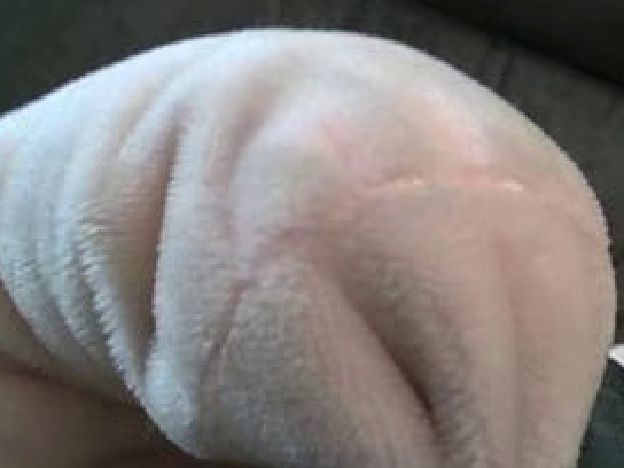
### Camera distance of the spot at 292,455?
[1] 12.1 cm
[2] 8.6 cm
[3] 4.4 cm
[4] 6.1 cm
4

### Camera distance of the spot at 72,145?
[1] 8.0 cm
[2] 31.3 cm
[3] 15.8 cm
1

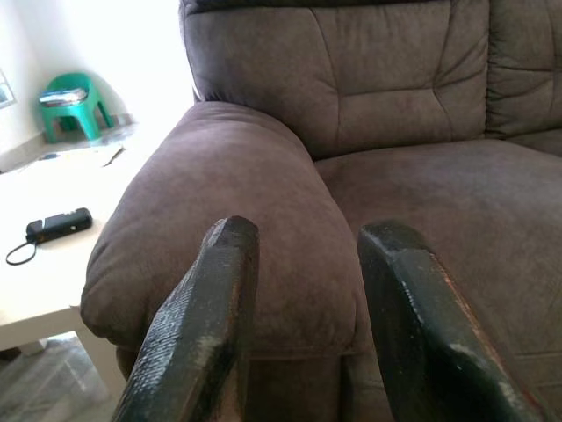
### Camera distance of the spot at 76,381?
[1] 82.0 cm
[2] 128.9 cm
1

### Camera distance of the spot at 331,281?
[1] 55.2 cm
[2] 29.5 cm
2

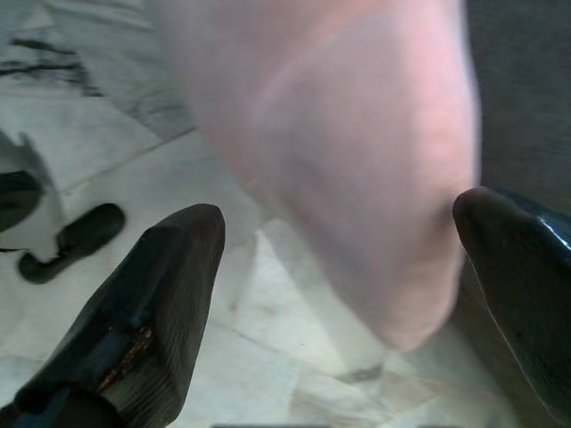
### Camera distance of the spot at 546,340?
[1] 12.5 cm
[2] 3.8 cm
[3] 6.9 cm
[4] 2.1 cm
3

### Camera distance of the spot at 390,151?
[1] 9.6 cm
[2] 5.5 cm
1

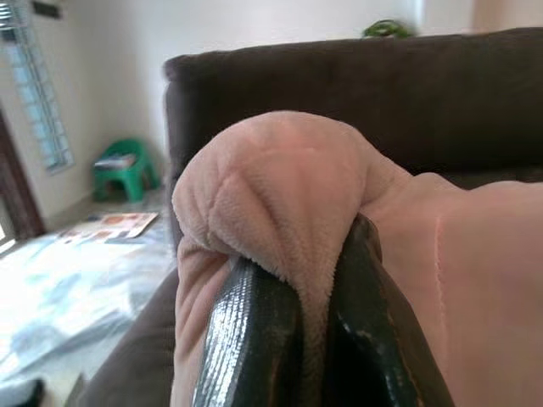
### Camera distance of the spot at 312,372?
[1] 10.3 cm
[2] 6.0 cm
2

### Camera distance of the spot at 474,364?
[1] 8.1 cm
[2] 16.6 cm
1

